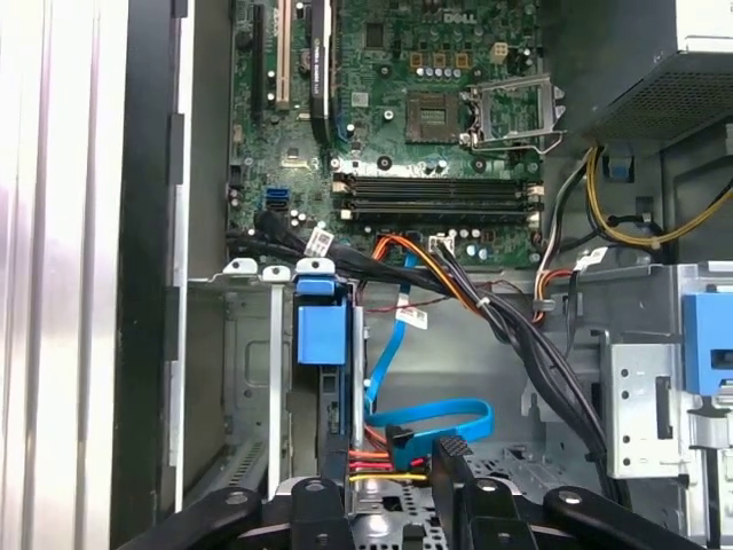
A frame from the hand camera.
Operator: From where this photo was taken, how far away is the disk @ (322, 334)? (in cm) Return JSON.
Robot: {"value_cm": 20.7}
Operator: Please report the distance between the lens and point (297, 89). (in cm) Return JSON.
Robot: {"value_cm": 35.5}
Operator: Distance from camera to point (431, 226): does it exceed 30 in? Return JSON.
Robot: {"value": false}
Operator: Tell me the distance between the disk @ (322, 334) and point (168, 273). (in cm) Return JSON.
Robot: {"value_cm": 7.1}
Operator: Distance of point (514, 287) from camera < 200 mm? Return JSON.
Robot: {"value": false}
